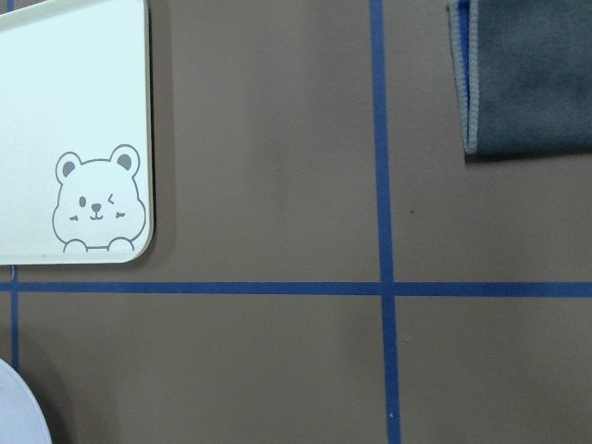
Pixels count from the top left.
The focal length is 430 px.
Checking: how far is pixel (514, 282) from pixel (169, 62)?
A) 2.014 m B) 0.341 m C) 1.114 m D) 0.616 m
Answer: B)
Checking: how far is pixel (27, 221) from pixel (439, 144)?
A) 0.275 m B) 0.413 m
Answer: B)
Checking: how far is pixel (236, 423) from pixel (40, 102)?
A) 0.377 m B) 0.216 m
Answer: A)
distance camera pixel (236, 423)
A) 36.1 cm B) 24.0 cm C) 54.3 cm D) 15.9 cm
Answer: A)
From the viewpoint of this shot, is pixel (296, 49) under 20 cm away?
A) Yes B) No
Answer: B)
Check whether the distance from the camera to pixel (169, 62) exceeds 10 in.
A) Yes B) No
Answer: A)
